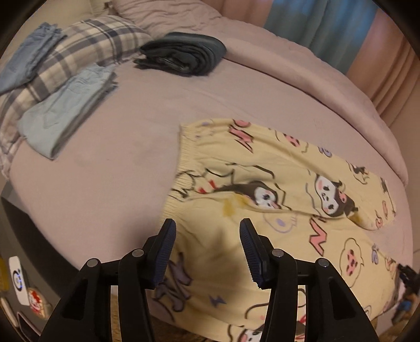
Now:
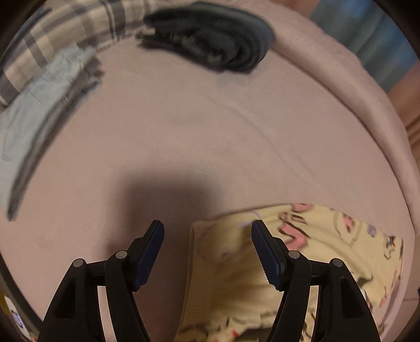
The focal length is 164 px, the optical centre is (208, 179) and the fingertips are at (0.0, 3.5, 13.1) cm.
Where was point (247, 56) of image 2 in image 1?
[203, 64]
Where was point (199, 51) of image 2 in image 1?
[175, 66]
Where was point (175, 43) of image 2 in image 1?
[160, 62]
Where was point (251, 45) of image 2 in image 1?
[205, 57]
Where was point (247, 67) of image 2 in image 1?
[204, 71]
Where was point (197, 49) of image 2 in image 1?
[174, 65]
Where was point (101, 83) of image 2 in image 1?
[118, 87]
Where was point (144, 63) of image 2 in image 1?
[142, 76]
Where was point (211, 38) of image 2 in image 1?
[181, 57]
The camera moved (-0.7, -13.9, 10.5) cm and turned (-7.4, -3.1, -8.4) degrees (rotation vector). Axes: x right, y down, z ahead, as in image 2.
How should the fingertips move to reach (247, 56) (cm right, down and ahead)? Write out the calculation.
In image 1: (203, 64)
Lens distortion: too large to triangulate
Depth by eye ≈ 18.2 cm
Right of the camera ≈ 5.7 cm
Down from the camera ≈ -17.8 cm
Offset = (right, down, depth) - fingertips = (5.7, -17.8, 18.2) - (0.0, 3.5, 13.1) = (5.7, -21.3, 5.1) cm
Between the fingers? no
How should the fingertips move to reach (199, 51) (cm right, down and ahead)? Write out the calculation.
In image 1: (175, 66)
Lens distortion: too large to triangulate
Depth by eye ≈ 18.0 cm
Right of the camera ≈ -1.3 cm
Down from the camera ≈ -18.2 cm
Offset = (right, down, depth) - fingertips = (-1.3, -18.2, 18.0) - (0.0, 3.5, 13.1) = (-1.3, -21.7, 4.9) cm
Between the fingers? no
